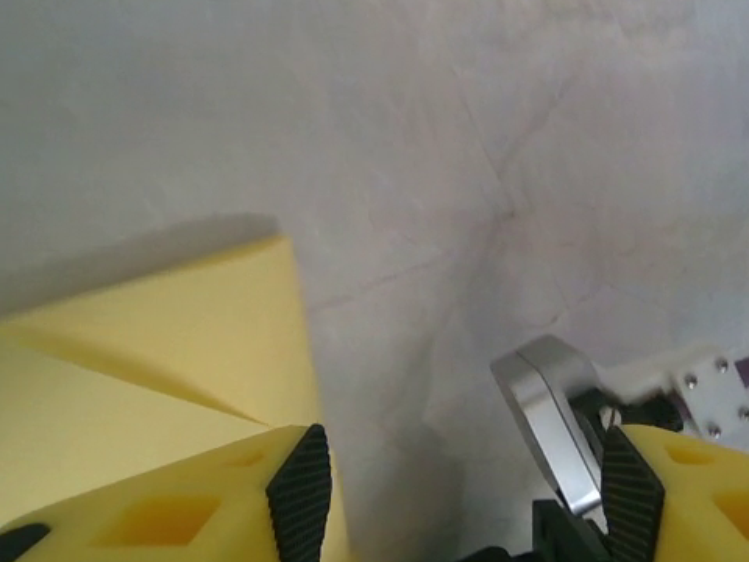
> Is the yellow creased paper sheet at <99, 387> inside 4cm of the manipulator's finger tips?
No
